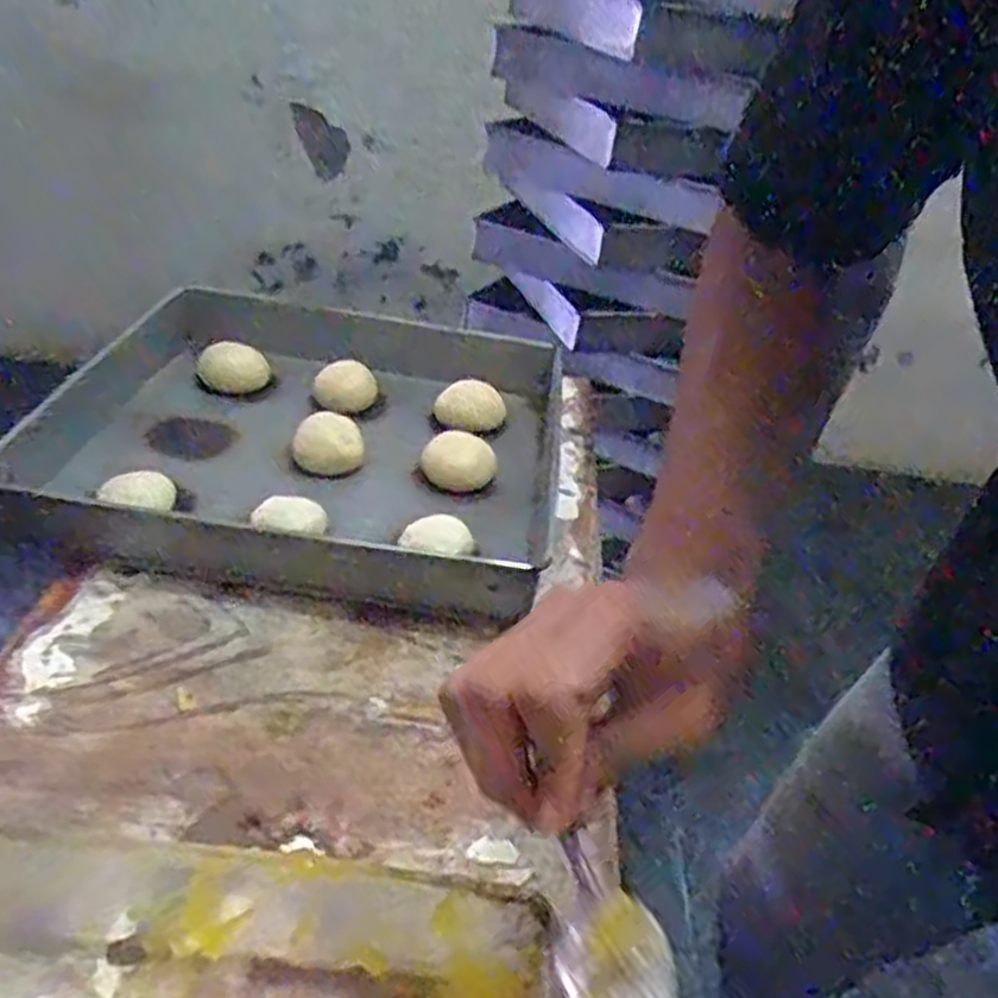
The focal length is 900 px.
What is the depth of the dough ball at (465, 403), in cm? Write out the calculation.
Endpoints: (431, 409), (507, 409)
Physical size ≈ 7.7 cm
Size in pixels = 507 − 431 = 76 px
Distance = focal length × physical size / size in pixels = 900 × 7.7 / 76 = 91.2 cm
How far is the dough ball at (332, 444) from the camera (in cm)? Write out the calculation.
Endpoints: (291, 445), (364, 445)
Physical size ≈ 6.8 cm
Size in pixels = 364 − 291 = 73 px
Distance = focal length × physical size / size in pixels = 900 × 6.8 / 73 = 83.8 cm
